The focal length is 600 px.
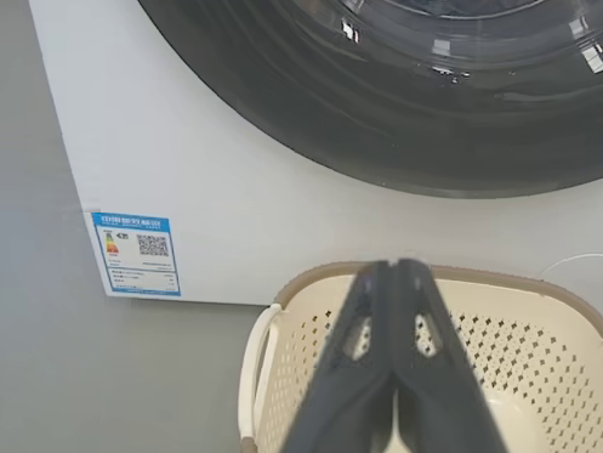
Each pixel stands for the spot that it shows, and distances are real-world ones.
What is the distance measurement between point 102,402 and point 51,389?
0.154 ft

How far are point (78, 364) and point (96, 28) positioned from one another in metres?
0.315

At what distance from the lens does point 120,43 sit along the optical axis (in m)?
0.423

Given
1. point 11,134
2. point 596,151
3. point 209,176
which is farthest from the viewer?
point 11,134

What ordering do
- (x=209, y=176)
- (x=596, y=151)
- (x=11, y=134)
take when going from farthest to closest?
(x=11, y=134), (x=209, y=176), (x=596, y=151)

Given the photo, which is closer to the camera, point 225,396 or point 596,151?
point 596,151

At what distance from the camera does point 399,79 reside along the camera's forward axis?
39.4 centimetres

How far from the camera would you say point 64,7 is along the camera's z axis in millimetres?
410

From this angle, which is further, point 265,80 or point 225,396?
point 225,396

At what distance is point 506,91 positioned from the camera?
0.392 metres

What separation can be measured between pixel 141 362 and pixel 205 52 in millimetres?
323

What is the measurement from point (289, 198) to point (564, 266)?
0.887 feet

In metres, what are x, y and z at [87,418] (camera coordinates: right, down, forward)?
(-0.176, 0.161, 0.554)

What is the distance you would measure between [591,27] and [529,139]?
92mm

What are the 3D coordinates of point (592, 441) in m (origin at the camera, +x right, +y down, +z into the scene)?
(0.229, 0.172, 0.453)

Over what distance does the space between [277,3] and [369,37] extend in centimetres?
6.6

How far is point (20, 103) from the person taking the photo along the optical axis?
84.9cm

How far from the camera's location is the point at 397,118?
40.4 cm

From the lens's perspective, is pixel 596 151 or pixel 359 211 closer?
pixel 596 151

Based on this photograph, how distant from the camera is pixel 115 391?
573mm

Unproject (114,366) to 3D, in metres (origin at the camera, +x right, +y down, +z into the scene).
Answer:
(-0.166, 0.126, 0.591)

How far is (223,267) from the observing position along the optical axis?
0.578 m

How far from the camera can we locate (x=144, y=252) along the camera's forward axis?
0.572 m
